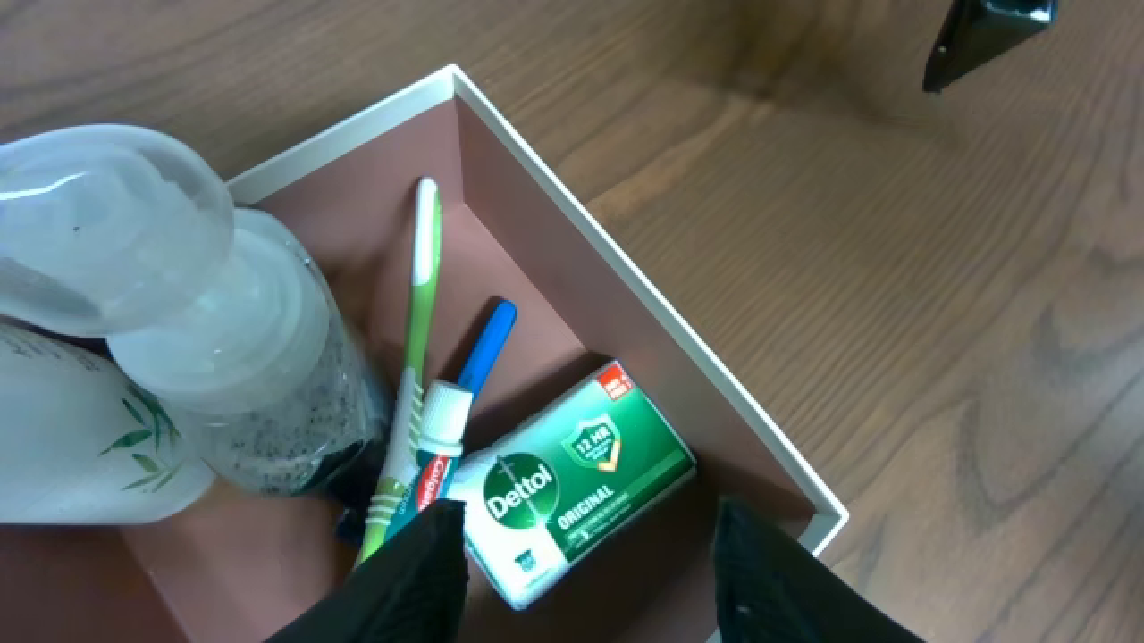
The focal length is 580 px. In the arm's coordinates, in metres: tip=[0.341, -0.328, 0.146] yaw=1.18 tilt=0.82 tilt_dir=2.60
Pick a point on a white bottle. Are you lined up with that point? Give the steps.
White bottle: at (100, 467)
Spot straight below the gripper: (520, 533)
Error right in the picture ≈ -0.107 m
Error up in the picture ≈ 0.013 m
Picture right, in the arm's axes = (cos(yaw), sin(yaw)) = (cos(1.18), sin(1.18)) = (0.381, 0.925)
Picture up, in the arm's axes = (-sin(yaw), cos(yaw)) = (-0.925, 0.381)
Move = error right · picture right + error up · picture up = -0.107 · (0.381, 0.925) + 0.013 · (-0.925, 0.381) = (-0.053, -0.094) m
New position = tip + move = (0.341, -0.328) + (-0.053, -0.094) = (0.288, -0.422) m
Distance to move = √((-0.053)² + (-0.094)²) = 0.108 m
Lined up (within 0.02 m)? 0.108 ≥ 0.02, so no
